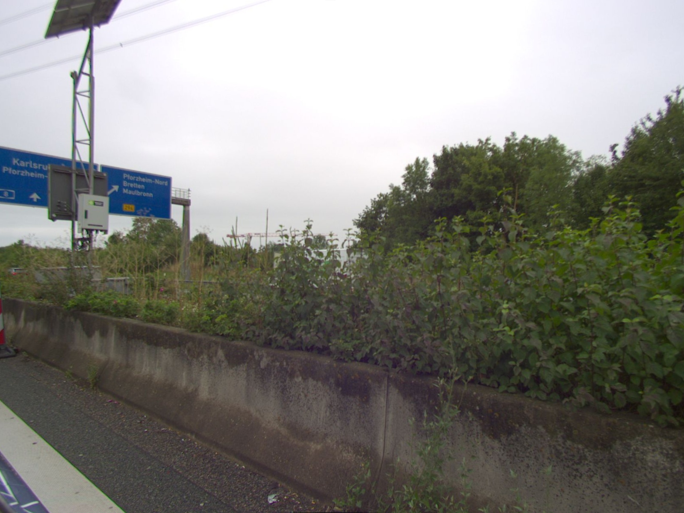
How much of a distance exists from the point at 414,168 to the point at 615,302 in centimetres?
3608

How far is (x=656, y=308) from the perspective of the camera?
7.13ft

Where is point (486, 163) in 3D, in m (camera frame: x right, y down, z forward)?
(10.21, -6.38, 30.35)

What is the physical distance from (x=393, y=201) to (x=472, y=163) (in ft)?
23.3

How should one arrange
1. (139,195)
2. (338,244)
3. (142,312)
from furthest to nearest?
(139,195) > (142,312) > (338,244)

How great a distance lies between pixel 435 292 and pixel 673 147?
85.6 feet

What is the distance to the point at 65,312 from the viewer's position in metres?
6.25

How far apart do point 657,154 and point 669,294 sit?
85.7ft

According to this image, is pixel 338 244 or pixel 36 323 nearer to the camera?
pixel 338 244

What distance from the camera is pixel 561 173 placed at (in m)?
27.1

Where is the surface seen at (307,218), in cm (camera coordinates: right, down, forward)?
(-30, -33, 374)

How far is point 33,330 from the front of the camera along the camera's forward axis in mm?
7077

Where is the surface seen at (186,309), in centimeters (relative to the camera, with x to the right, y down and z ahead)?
(-200, 66, 543)

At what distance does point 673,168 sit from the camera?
22678mm

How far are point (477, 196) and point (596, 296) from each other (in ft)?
100

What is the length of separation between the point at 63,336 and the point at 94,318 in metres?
1.15

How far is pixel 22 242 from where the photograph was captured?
11.8m

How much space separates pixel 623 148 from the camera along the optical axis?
1146 inches

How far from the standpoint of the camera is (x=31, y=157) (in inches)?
1320

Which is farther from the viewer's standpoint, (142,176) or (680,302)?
(142,176)

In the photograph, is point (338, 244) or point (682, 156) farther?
point (682, 156)

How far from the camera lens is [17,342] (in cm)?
723

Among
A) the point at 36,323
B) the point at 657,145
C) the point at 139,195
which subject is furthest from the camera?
the point at 139,195
